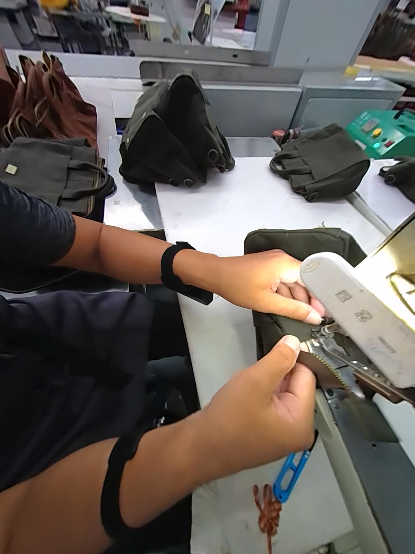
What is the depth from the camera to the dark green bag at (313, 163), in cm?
59.0
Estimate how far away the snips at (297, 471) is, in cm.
25.3
